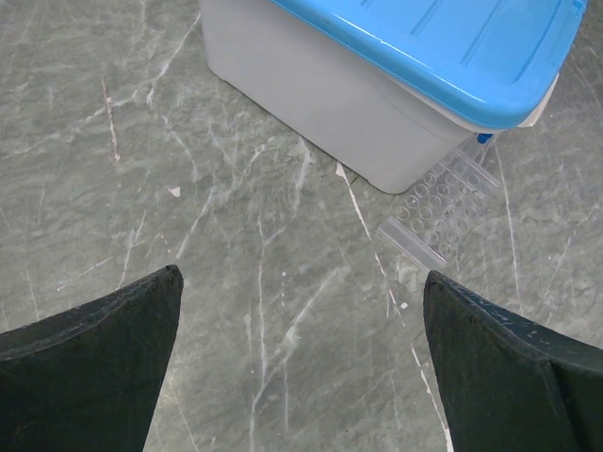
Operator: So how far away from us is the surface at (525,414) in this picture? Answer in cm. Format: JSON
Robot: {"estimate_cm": 7.4}
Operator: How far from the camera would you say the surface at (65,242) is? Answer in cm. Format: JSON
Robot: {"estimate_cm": 37.7}
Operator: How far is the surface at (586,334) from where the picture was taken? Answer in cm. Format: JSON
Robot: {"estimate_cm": 44.1}
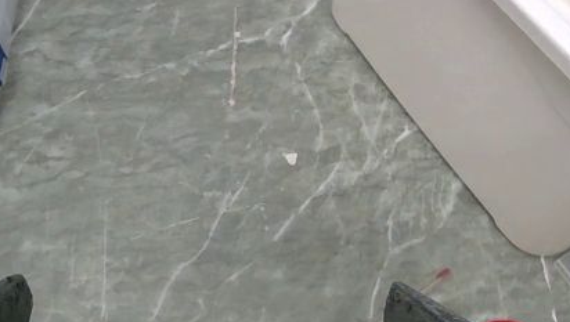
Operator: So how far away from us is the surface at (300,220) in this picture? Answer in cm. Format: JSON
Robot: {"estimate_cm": 44.0}
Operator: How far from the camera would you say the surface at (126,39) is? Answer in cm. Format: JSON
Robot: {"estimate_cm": 50.8}
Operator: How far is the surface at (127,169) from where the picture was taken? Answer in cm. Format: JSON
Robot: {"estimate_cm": 44.8}
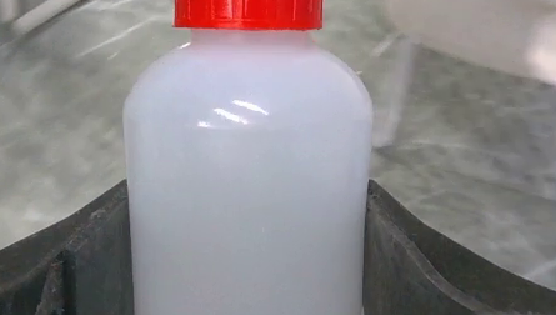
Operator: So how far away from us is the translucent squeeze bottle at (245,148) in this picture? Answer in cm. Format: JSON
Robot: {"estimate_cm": 10.9}
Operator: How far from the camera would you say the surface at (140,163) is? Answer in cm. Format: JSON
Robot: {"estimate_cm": 11.8}
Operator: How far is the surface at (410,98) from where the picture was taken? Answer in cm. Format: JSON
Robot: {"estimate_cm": 37.3}
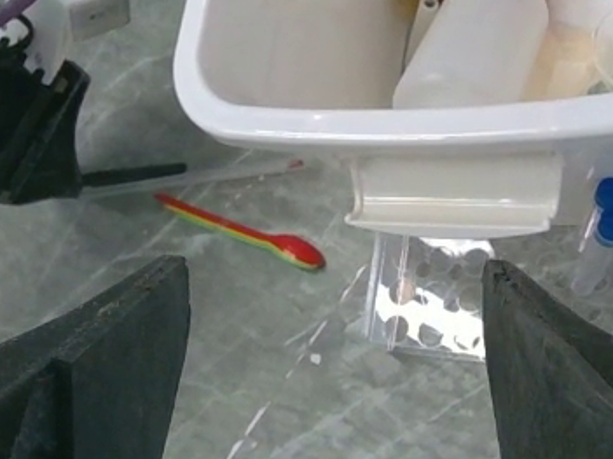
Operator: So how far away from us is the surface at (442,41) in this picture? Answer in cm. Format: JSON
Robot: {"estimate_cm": 37.7}
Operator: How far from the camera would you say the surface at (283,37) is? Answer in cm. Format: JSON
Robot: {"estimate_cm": 36.1}
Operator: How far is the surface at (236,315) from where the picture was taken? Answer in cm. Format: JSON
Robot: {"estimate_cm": 48.3}
